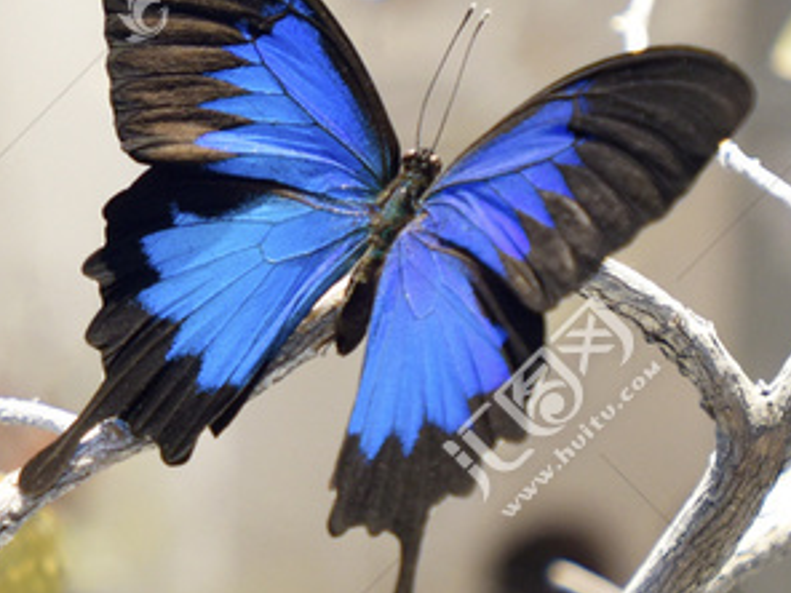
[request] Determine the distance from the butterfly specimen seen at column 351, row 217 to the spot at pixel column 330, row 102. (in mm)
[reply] 18
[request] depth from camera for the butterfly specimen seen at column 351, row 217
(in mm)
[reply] 297
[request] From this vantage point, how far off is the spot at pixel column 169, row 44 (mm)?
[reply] 296
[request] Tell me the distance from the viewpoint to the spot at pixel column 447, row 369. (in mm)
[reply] 297
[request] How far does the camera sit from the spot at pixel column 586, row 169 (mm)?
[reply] 278
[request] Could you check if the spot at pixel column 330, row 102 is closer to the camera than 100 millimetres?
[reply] no
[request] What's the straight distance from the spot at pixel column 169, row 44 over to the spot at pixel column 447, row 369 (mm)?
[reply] 59
